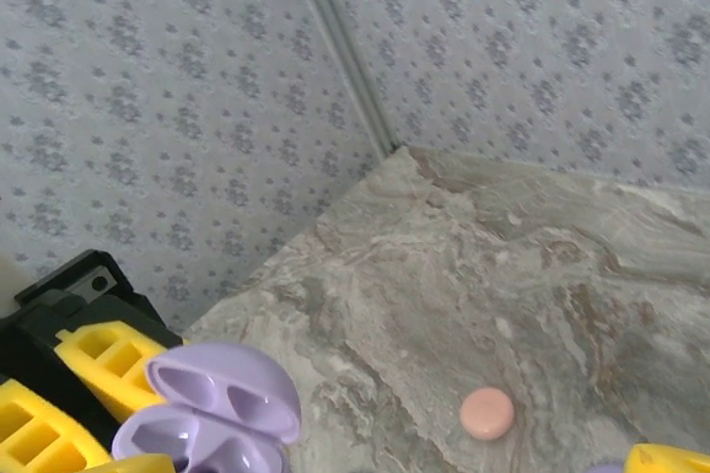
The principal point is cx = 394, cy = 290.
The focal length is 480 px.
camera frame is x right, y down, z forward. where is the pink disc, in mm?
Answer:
(83, 111, 428)
